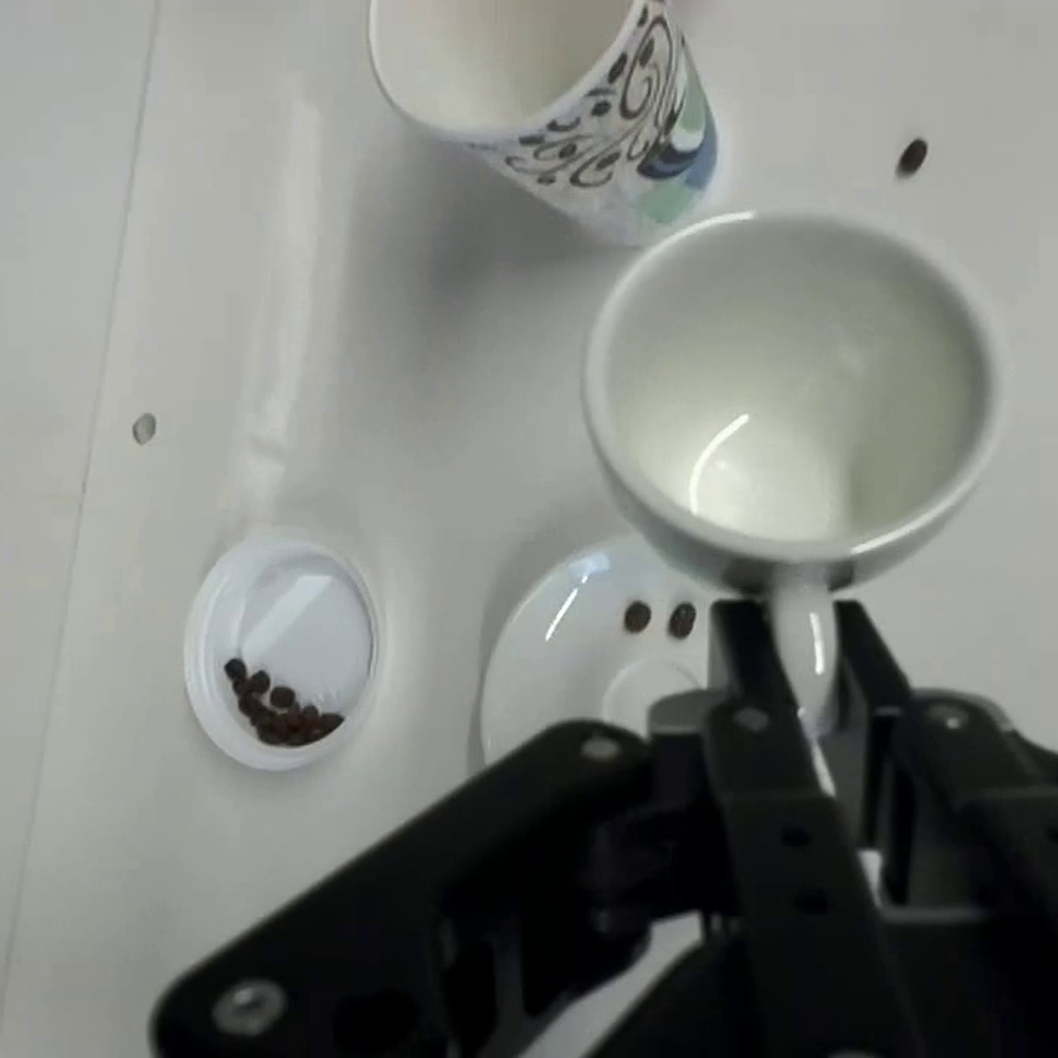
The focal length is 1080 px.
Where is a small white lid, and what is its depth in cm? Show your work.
Location: (281, 614)
Endpoints: (254, 766), (304, 539)
Apparent size = sqrt((304 - 254)^2 + (766 - 539)^2) = 232 px
Real size ≈ 9.2 cm
Depth = focal length * real size / apparent size = 1080 * 9.2 / 232 = 42.8 cm
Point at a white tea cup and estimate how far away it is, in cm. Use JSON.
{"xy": [791, 350], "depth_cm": 18.3}
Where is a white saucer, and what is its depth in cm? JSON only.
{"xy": [575, 670], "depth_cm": 38.1}
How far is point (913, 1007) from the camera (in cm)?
8.0
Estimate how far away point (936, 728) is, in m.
0.125
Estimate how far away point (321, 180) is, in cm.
45.9
